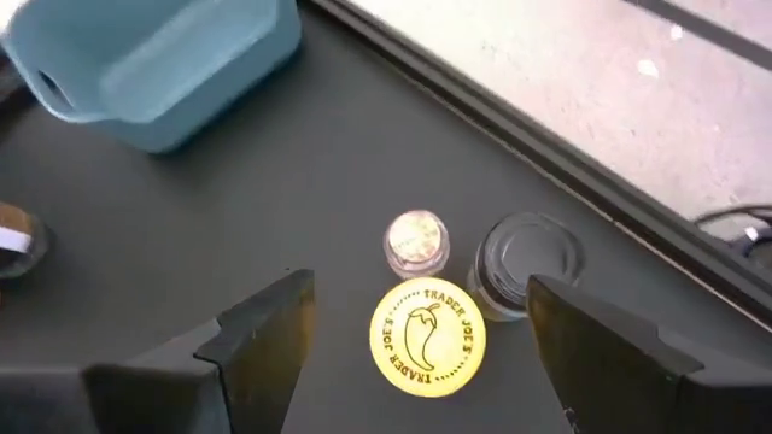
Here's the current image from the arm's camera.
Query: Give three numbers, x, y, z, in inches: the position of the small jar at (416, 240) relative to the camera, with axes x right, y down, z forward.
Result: [0.7, 0.5, 8.6]
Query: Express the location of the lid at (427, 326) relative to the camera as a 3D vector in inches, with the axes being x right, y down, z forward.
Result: [0.7, 1.7, 6.3]
